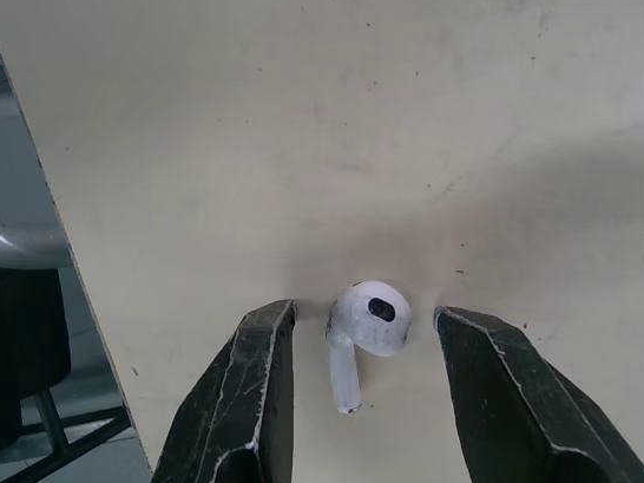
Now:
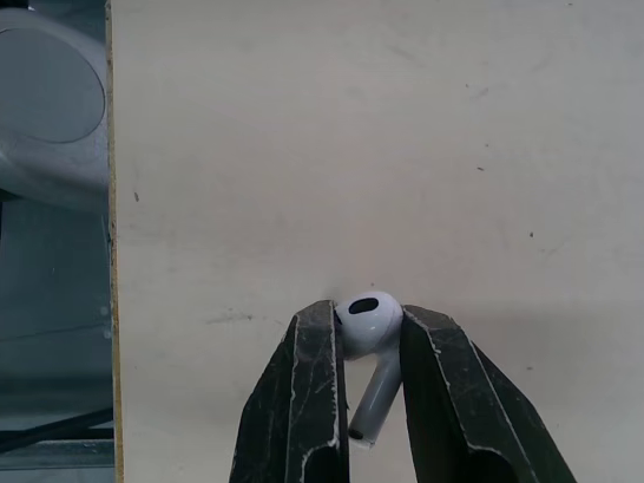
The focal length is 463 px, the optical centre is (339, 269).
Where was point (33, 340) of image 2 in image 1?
hidden
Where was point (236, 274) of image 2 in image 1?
hidden
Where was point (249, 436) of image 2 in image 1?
on the gripper
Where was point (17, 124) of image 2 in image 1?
[24, 218]
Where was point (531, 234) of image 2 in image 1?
hidden
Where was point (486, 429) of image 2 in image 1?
on the gripper
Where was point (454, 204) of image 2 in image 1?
[431, 357]
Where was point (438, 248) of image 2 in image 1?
[421, 405]
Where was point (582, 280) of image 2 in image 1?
hidden
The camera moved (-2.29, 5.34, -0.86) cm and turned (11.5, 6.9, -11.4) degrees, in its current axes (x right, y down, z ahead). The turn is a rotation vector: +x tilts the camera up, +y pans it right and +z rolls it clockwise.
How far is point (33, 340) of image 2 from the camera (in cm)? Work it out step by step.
Match in image 1: hidden, so can't triangulate
Depth by eye: about 81.2 cm
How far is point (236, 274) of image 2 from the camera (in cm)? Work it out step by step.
Match in image 1: hidden, so can't triangulate
Depth by eye: about 9.8 cm
